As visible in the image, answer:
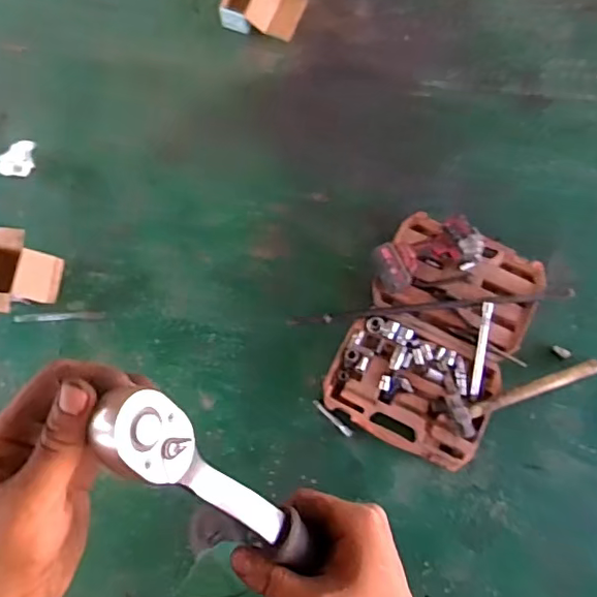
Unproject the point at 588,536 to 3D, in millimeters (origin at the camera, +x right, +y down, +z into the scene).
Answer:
(689, 566, 1364)

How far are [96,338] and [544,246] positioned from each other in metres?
1.231

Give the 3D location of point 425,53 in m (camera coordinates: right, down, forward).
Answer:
(0.368, -0.713, 1.667)

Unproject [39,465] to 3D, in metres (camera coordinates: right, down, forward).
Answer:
(-0.121, 0.078, 0.268)

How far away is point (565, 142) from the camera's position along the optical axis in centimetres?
158.8

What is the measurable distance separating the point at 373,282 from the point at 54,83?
1177 mm

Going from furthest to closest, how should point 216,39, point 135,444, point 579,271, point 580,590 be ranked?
point 216,39 > point 579,271 > point 580,590 > point 135,444

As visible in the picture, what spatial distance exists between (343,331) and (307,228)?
297 mm

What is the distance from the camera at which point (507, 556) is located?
1355 mm

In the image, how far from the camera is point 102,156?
165.2cm

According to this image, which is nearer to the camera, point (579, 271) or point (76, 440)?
point (76, 440)

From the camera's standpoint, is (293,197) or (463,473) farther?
(293,197)

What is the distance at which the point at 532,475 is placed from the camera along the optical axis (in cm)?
140.2

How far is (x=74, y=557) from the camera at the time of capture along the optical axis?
0.312m

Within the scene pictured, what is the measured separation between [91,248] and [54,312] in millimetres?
200

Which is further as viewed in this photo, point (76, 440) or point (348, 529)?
point (348, 529)

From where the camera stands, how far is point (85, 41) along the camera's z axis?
1.813 m

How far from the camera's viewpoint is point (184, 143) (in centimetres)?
162.0

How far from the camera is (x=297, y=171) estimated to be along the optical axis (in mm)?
1556

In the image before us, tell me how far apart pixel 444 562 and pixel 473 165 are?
104.1 centimetres

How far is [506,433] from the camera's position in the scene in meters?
1.408

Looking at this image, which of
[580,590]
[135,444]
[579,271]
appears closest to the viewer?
[135,444]

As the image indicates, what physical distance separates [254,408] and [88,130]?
0.952 metres
